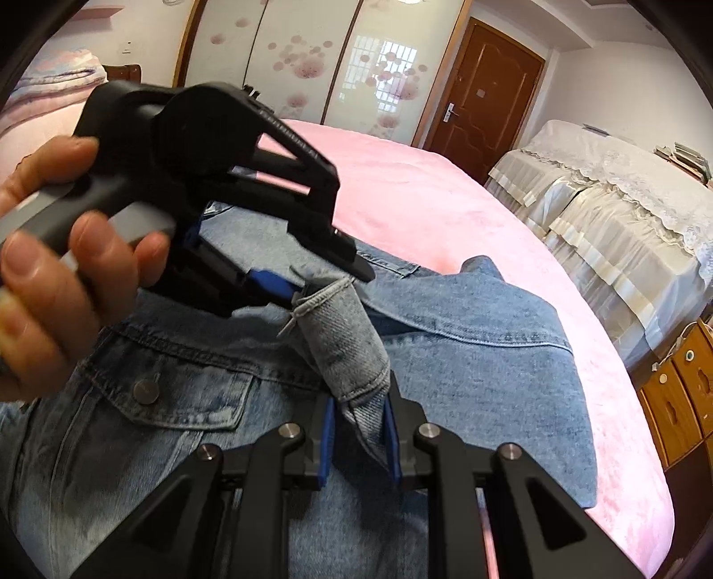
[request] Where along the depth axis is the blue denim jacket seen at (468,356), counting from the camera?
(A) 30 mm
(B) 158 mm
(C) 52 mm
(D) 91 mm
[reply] B
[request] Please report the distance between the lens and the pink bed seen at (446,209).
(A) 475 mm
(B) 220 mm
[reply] A
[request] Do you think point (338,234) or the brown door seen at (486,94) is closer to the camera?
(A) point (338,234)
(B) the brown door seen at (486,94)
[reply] A
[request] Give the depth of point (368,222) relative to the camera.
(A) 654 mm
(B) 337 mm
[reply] B
